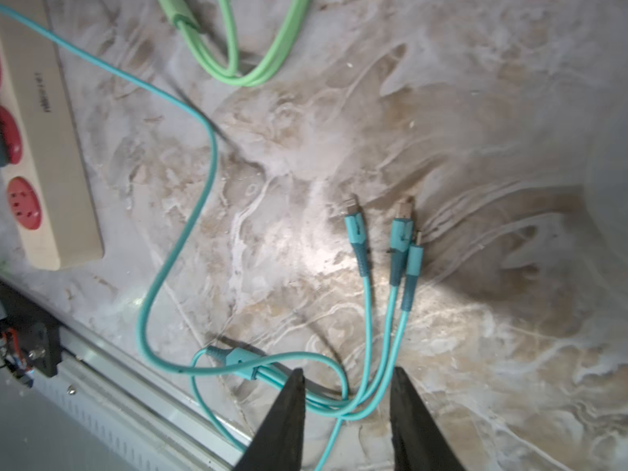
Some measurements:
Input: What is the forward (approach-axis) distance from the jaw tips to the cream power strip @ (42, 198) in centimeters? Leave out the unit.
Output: 11.4
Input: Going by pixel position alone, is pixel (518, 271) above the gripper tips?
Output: yes
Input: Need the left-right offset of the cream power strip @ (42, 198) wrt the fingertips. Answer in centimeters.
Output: 21.7 to the left
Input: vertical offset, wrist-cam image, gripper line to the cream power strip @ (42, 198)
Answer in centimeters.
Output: 2.1 up
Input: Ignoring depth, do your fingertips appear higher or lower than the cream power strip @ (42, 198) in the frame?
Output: lower
